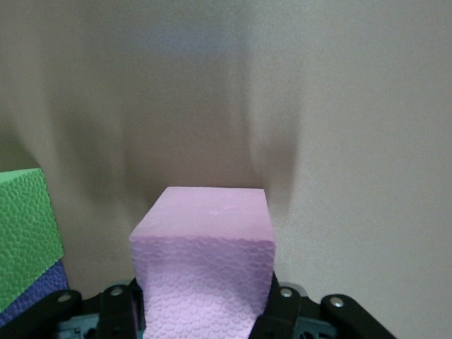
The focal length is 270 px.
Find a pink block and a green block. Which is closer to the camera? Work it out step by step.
Pink block: at (205, 243), depth ~ 10.8 cm
Green block: at (30, 239), depth ~ 15.5 cm
Depths: 10.8 < 15.5
Answer: pink block
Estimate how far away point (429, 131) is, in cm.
15.8
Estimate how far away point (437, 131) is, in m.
0.16
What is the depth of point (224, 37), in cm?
14.6
